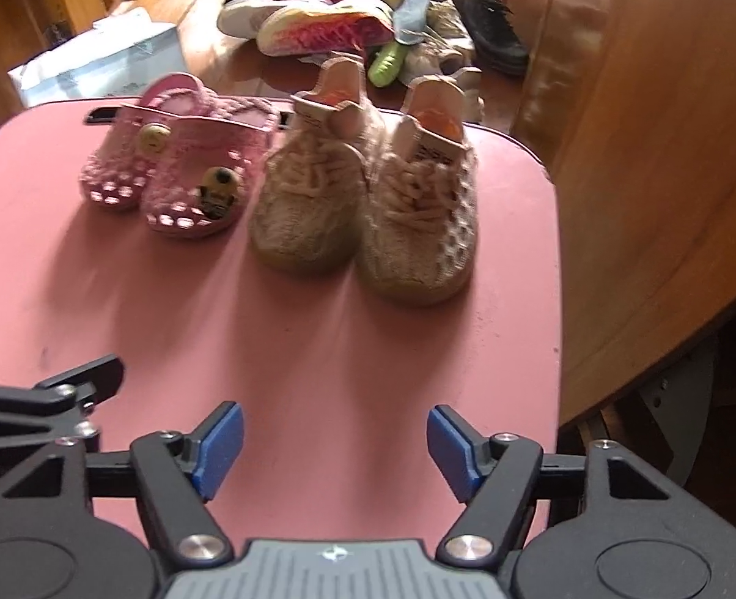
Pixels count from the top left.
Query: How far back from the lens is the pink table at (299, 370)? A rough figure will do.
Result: About 0.25 m.
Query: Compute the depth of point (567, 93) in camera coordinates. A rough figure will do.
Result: About 0.47 m.
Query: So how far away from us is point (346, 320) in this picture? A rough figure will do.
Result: About 0.27 m.
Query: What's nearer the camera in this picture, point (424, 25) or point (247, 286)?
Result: Point (247, 286).
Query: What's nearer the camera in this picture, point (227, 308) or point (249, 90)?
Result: Point (227, 308).
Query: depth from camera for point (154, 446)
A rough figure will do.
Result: About 0.08 m.
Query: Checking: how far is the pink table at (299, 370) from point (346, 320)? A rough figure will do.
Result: About 0.04 m.
